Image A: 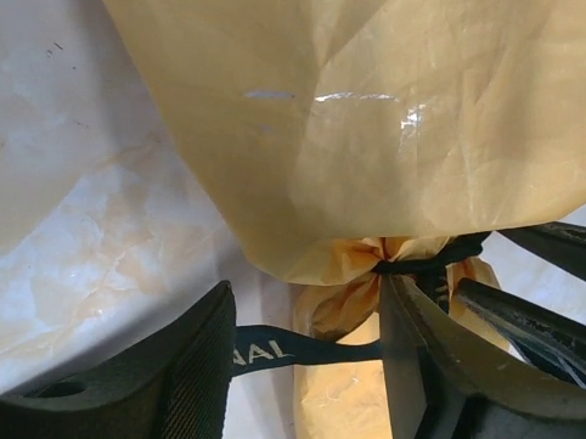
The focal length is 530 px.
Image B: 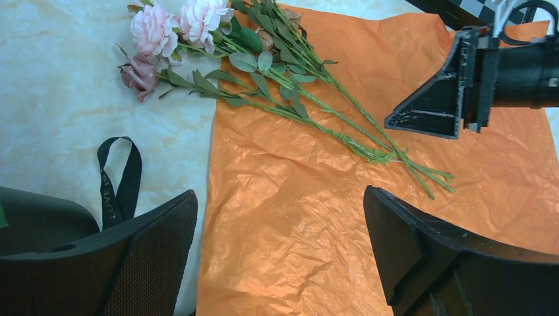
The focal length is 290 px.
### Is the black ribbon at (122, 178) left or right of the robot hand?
left

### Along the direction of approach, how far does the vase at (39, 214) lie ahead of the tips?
3.3 centimeters

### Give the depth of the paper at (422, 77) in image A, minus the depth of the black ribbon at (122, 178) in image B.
-24.0 centimeters

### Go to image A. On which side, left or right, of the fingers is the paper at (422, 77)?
right

